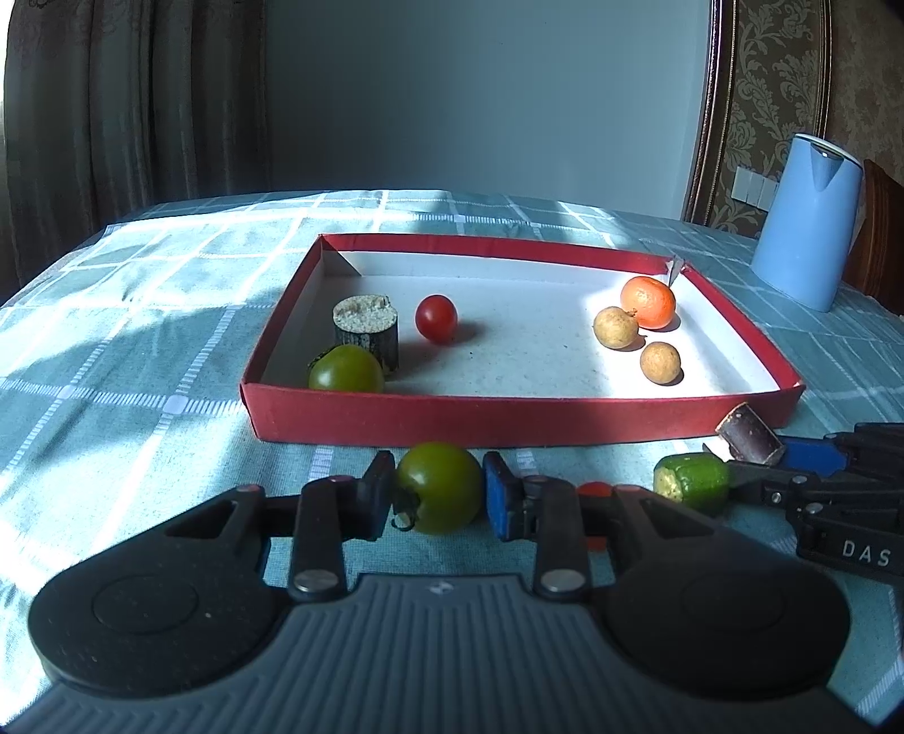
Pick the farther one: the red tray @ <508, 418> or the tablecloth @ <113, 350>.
tablecloth
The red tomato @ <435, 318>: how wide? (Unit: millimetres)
25
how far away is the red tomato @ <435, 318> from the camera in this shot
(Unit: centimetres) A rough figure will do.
24
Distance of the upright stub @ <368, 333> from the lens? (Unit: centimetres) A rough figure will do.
20
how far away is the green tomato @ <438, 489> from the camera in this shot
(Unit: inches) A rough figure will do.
5
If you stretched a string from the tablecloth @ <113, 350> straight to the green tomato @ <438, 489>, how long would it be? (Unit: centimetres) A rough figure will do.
25
